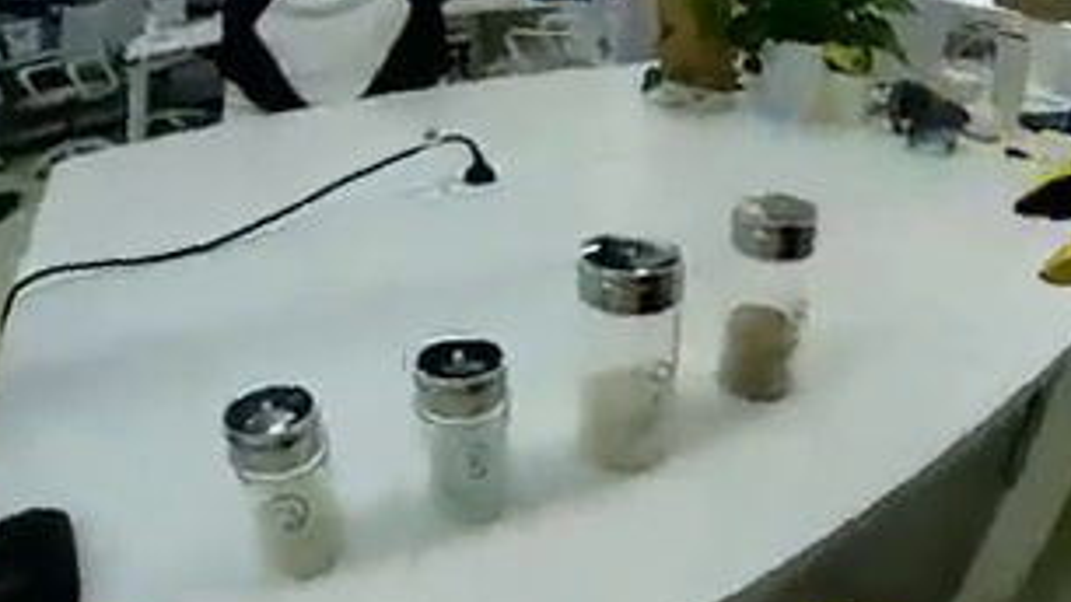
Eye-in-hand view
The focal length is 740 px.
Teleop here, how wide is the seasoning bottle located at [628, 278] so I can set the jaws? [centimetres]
4.8 centimeters.
